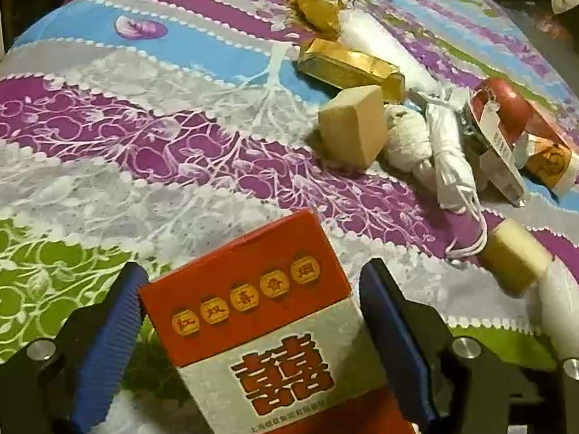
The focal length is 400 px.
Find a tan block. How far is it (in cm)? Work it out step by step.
Pixel: (354, 126)
Endpoints: (346, 89), (359, 172)
Apparent size = sqrt((359 - 346)**2 + (172 - 89)**2) = 84 px
True size ~ 5.7 cm
Distance from the camera = focal length * true size / apparent size = 400 * 5.7 / 84 = 27.1 cm
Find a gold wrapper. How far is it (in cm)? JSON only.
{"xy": [347, 67], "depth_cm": 30.8}
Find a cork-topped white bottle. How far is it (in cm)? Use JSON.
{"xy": [566, 312], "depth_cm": 20.0}
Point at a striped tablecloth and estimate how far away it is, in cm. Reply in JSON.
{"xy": [95, 158], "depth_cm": 20.2}
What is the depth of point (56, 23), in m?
0.29
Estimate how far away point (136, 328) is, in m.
0.11
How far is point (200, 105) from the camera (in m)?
0.26
